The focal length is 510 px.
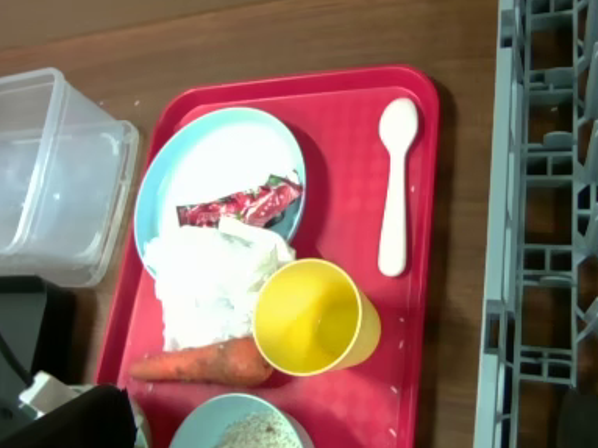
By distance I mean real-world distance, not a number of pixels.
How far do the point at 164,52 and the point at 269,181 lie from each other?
0.251 meters

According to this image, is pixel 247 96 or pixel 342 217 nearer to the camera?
pixel 342 217

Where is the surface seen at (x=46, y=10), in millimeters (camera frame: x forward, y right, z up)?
(637, -304, 259)

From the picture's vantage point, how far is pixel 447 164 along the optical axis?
0.406m

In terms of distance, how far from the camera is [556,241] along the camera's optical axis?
0.346 m

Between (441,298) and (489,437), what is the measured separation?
139 millimetres

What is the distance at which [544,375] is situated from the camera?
1.039 ft

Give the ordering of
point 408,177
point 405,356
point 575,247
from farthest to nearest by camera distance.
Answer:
point 408,177 > point 405,356 > point 575,247

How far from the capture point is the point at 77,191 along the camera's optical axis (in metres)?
0.513

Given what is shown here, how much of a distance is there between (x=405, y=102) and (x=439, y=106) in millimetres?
30

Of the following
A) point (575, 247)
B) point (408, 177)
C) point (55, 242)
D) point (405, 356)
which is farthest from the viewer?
point (55, 242)

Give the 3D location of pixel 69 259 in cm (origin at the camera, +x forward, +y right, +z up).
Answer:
(50.8, -22.0, -3.5)

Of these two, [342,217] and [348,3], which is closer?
[342,217]

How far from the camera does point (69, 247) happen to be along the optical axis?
1.668 feet

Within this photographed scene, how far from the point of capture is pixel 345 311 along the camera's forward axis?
1.285 ft

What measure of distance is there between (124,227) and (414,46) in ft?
1.117

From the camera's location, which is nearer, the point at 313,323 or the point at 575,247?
the point at 575,247

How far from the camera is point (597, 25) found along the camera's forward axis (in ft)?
1.110

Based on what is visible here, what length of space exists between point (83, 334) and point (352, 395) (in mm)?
289

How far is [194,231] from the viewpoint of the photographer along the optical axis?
44.2 centimetres

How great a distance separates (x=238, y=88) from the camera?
0.510m

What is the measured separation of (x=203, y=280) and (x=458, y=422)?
227 millimetres

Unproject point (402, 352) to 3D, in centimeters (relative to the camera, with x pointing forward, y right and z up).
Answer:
(37.5, 7.8, -9.6)
